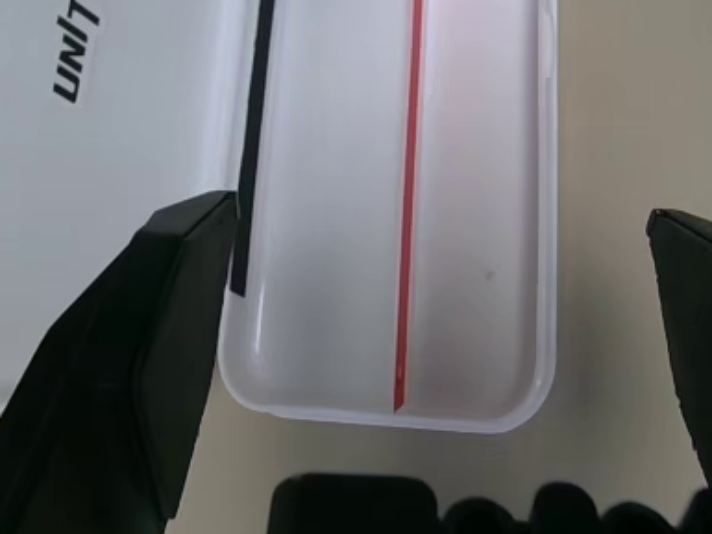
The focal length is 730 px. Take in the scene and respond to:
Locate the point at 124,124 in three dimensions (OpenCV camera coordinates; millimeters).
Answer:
(-60, -38, 190)

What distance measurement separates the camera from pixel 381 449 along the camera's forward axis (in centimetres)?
19.3

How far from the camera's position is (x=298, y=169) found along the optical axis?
0.690 ft

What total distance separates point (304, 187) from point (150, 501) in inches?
5.04

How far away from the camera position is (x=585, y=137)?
19.0 centimetres

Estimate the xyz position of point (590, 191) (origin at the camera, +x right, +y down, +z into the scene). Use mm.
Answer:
(63, -20, 188)

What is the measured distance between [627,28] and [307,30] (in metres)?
0.094

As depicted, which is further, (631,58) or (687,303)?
(631,58)

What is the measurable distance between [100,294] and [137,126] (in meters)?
0.111

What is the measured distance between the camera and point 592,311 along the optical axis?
18.3 centimetres

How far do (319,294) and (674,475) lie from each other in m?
0.100

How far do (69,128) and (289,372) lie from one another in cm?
8.5

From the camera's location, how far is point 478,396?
18.7cm

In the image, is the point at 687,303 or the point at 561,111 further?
the point at 561,111

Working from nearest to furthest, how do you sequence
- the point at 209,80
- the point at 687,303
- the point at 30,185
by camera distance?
the point at 687,303
the point at 30,185
the point at 209,80

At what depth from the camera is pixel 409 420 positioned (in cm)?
18.9

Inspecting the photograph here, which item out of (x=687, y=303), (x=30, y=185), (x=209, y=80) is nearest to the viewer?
(x=687, y=303)

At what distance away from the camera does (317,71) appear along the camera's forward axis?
0.214 metres

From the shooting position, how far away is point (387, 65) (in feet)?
0.681

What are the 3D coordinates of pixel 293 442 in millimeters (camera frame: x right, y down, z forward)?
(-16, 46, 200)

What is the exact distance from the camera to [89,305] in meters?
0.090
